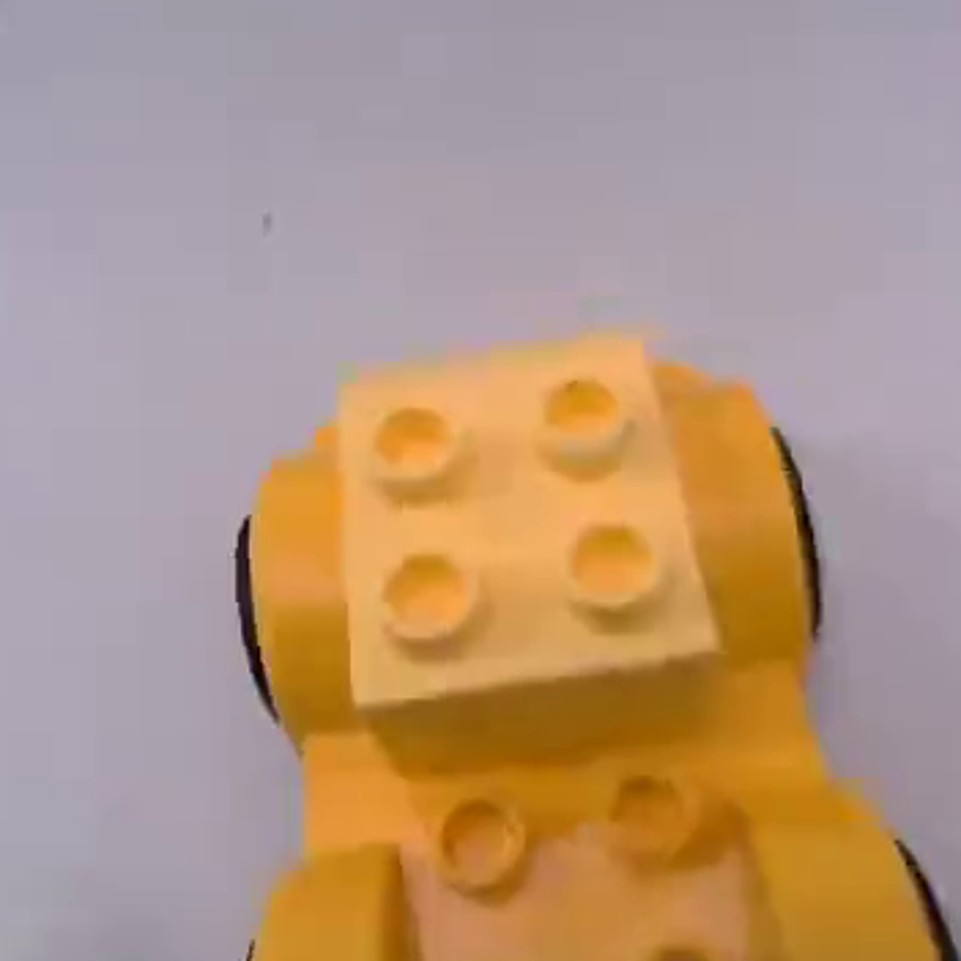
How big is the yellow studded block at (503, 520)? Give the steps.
Real size: about 3.1 cm
Edge pixels: (343, 545), (681, 493)
Size in the image = sqrt((681 - 343)^2 + (545 - 493)^2) = 342 px
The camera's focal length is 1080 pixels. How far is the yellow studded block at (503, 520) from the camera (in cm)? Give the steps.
Distance from the camera = focal length * real size / size in the image = 1080 * 3.1 / 342 = 9.8 cm
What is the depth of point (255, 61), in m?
0.207
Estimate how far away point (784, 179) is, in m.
0.172
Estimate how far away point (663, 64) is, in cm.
19.1
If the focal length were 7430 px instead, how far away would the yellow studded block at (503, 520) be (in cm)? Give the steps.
Distance from the camera = focal length * real size / size in the image = 7430 * 3.1 / 342 = 67.3 cm
